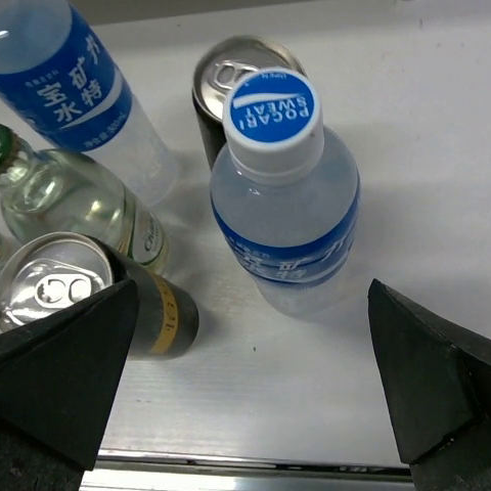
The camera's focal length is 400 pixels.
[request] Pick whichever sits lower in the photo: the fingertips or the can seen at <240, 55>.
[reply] The fingertips
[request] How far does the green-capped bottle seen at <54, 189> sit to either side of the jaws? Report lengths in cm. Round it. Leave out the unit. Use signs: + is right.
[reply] -10
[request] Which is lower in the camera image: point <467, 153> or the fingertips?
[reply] The fingertips
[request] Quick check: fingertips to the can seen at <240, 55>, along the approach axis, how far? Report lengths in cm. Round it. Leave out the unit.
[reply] 12
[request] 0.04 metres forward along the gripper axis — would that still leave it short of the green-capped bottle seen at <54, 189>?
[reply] Yep
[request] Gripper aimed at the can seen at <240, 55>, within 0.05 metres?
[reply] Yep
